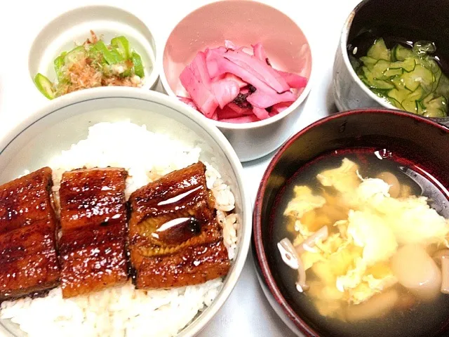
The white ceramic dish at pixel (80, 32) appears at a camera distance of 50 cm.
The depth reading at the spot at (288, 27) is 48 cm.
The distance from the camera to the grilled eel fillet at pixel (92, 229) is 38 cm.
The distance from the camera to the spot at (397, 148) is 44 cm.
